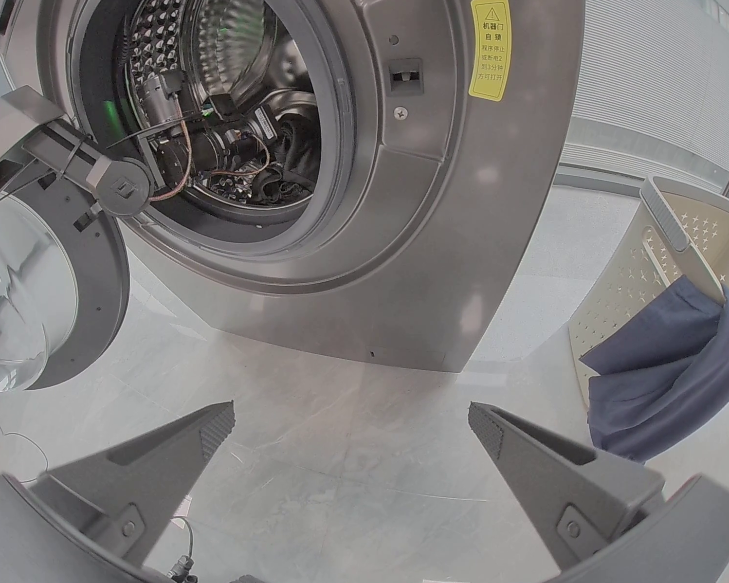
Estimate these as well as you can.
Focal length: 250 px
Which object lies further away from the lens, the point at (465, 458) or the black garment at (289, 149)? The point at (465, 458).
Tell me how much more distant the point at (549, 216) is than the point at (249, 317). 248mm.
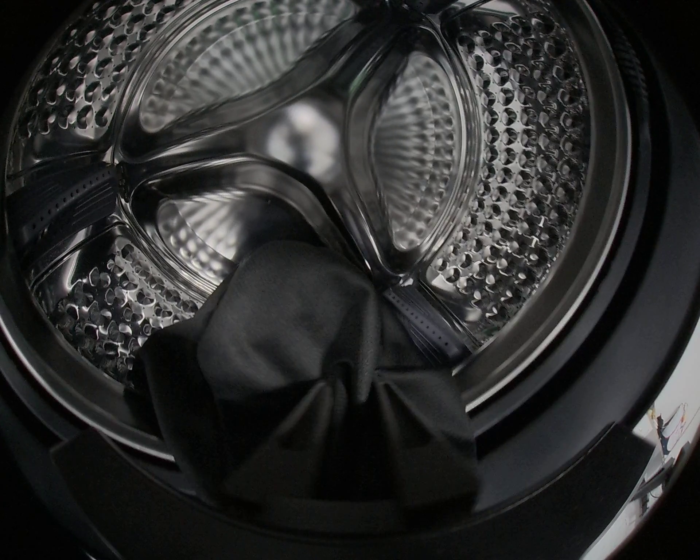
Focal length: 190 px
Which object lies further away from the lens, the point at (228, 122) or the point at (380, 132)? The point at (380, 132).
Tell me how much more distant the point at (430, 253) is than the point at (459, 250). 42mm.
